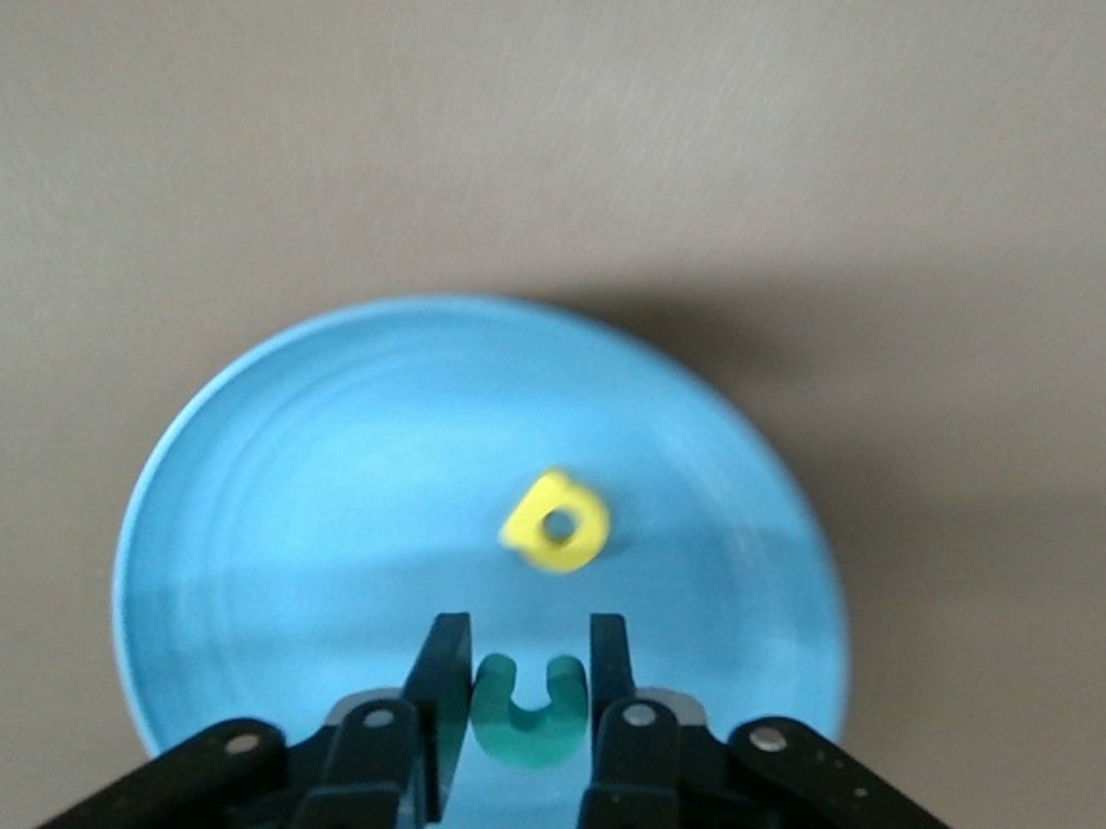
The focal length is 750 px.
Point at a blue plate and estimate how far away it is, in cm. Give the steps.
Pixel: (318, 509)
Opposite edges: (124, 528), (807, 512)
Apparent span = √((807 − 124)² + (528 − 512)²) = 683 px
Actual span ≈ 17.8 cm
Depth = focal length × actual span / apparent span = 750 × 17.8 / 683 = 19.5 cm
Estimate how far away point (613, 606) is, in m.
0.204
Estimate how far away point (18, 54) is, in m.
0.198
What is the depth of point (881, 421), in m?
0.194
